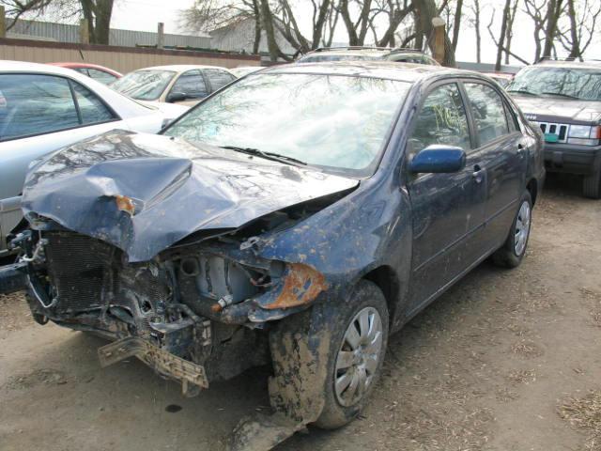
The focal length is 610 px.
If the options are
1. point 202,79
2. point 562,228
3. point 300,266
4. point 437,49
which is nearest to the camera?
point 300,266

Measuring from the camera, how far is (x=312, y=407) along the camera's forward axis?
9.16ft

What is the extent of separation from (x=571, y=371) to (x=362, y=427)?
5.11 feet

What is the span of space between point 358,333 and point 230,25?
3642cm

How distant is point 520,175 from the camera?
5062mm

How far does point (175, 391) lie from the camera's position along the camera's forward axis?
3389mm

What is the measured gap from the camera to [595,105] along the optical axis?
8523mm

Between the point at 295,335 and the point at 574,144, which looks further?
the point at 574,144

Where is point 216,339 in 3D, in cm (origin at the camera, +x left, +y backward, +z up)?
(37, -273, -51)

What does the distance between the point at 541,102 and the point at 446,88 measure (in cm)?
547

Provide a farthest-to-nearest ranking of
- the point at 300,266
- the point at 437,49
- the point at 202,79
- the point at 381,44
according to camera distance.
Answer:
the point at 381,44, the point at 437,49, the point at 202,79, the point at 300,266

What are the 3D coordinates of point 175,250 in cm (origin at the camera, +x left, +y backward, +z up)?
(55, -266, -11)

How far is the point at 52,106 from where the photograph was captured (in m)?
5.00

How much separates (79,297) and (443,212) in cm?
212

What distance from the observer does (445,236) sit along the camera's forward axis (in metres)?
3.81

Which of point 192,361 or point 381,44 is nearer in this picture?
point 192,361

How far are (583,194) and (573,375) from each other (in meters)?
5.52

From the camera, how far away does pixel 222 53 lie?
23.5 meters

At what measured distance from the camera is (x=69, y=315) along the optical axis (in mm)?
3053

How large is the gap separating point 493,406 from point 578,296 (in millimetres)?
2105

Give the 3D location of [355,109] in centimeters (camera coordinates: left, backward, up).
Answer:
(-33, -369, 70)

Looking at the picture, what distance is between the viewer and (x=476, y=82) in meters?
4.69

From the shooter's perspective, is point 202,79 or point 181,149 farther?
point 202,79
